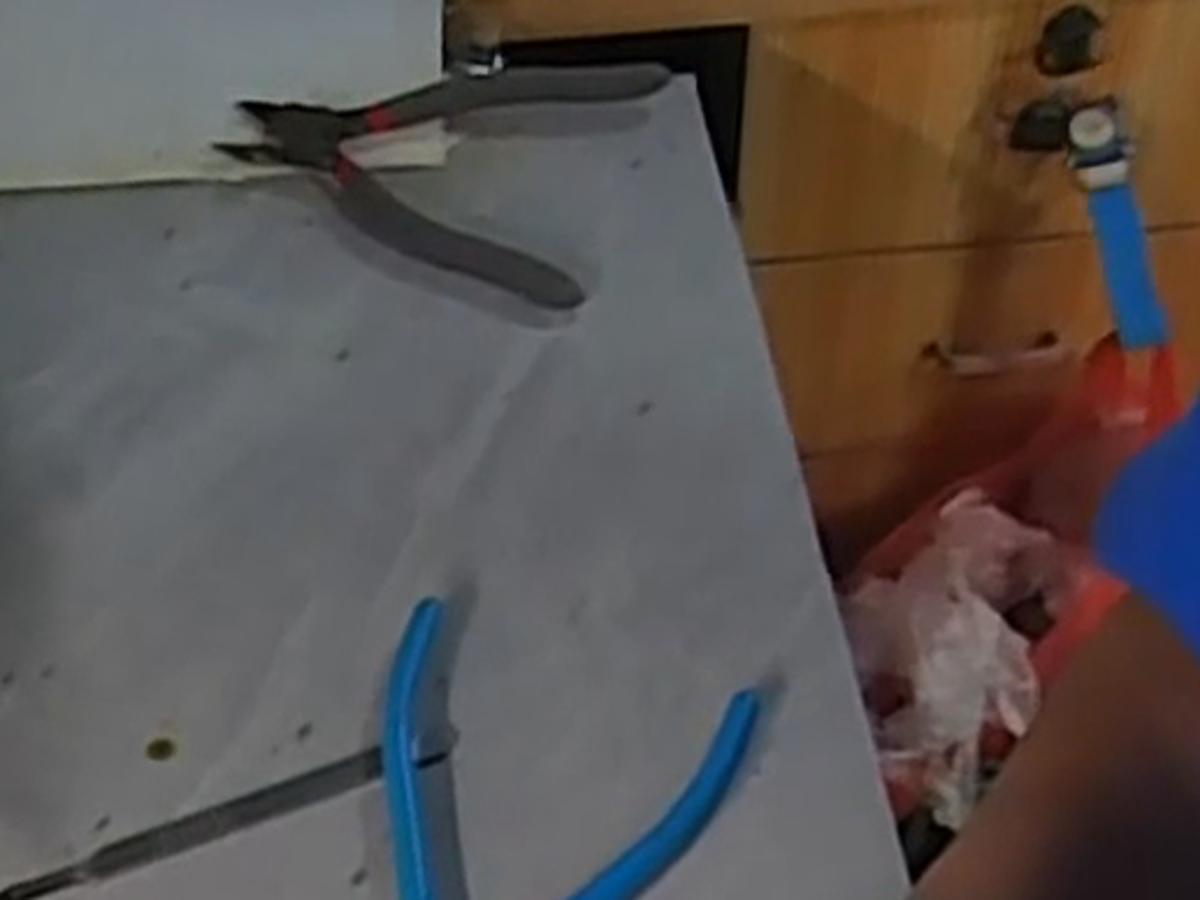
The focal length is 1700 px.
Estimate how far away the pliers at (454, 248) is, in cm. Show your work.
Opposite edges: (244, 100), (640, 100)
Actual size across the line of sight ≈ 15.8 cm
Size in pixels = 640 − 244 = 396 px
Distance = focal length × actual size / size in pixels = 1700 × 15.8 / 396 = 67.8 cm
